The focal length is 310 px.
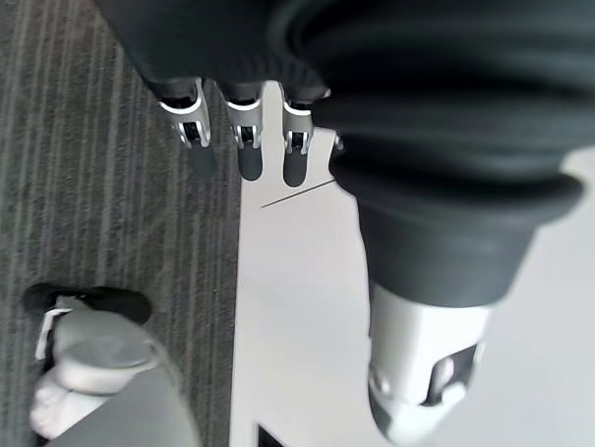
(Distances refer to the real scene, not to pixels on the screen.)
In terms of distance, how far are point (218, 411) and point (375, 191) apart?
2.380ft

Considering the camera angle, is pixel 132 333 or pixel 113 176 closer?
pixel 132 333

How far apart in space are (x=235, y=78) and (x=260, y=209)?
571mm

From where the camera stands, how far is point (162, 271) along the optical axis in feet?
1.98

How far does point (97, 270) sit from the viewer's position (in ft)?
1.79

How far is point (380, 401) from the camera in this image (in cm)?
6.2

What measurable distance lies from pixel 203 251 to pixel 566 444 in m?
0.61

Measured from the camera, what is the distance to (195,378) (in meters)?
0.61

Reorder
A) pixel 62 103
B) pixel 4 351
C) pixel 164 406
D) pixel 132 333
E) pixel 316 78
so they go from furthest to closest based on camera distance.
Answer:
pixel 62 103 → pixel 4 351 → pixel 132 333 → pixel 164 406 → pixel 316 78

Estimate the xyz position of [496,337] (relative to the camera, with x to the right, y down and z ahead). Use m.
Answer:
(0.159, 0.092, 0.242)

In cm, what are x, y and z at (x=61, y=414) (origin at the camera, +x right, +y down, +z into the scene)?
(-18.6, 15.0, 22.9)

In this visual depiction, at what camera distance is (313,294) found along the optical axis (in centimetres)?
45.4

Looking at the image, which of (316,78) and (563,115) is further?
(316,78)

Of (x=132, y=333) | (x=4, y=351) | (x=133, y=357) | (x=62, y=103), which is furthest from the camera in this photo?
(x=62, y=103)

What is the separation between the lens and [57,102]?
0.55 metres

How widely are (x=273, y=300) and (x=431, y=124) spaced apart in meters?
0.54

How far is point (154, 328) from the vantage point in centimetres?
58.3

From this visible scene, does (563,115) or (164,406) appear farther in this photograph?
(164,406)

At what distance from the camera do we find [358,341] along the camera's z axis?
366 millimetres

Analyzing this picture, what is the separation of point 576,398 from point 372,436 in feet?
0.69

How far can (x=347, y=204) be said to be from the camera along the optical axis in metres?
0.41

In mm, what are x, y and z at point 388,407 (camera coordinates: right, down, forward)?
(18, 37, 60)

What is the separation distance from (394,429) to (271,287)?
0.51m
